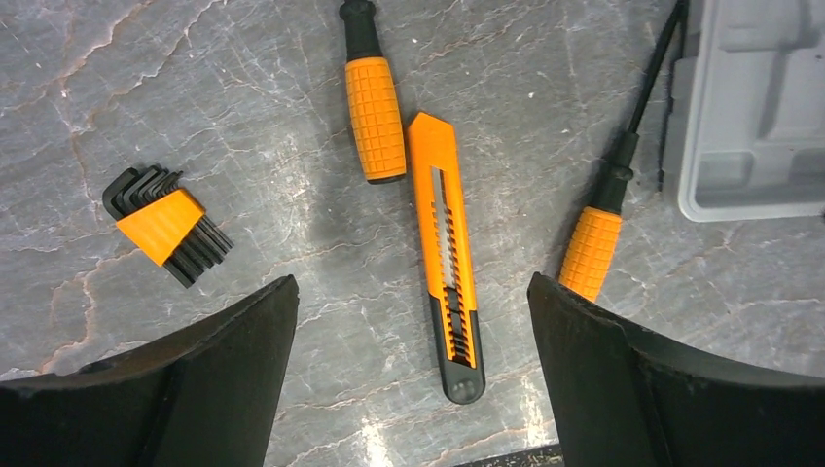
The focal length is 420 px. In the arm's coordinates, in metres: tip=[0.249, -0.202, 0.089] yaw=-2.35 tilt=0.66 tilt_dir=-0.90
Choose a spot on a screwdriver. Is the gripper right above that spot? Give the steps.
Screwdriver: at (371, 88)
Spot straight below the gripper: (402, 236)
Gap right in the image ≈ -0.014 m
Gap up in the image ≈ 0.072 m
Image right, in the arm's axes = (cos(yaw), sin(yaw)) = (cos(-2.35), sin(-2.35)) = (-0.703, -0.711)
Image up, in the arm's axes = (-sin(yaw), cos(yaw)) = (0.711, -0.703)
Move = gap right × image right + gap up × image up = -0.014 × (-0.703, -0.711) + 0.072 × (0.711, -0.703) = (0.061, -0.041) m
Target = tip + move = (0.249, -0.202) + (0.061, -0.041) = (0.310, -0.243) m
Length of the move = √(0.061² + (-0.041)²) = 0.073 m
Lined up (within 0.02 m)? 0.073 ≥ 0.02, so no
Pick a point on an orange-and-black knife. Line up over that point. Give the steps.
Orange-and-black knife: at (431, 133)
Spot straight below the gripper: (402, 236)
Gap right in the image ≈ 0.014 m
Gap up in the image ≈ 0.053 m
Image right, in the arm's axes = (cos(yaw), sin(yaw)) = (cos(-2.35), sin(-2.35)) = (-0.703, -0.711)
Image up, in the arm's axes = (-sin(yaw), cos(yaw)) = (0.711, -0.703)
Move = gap right × image right + gap up × image up = 0.014 × (-0.703, -0.711) + 0.053 × (0.711, -0.703) = (0.028, -0.047) m
Target = tip + move = (0.249, -0.202) + (0.028, -0.047) = (0.277, -0.249) m
Length of the move = √(0.028² + (-0.047)²) = 0.055 m
Lined up before the move (within 0.02 m)? 0.055 ≥ 0.02, so no
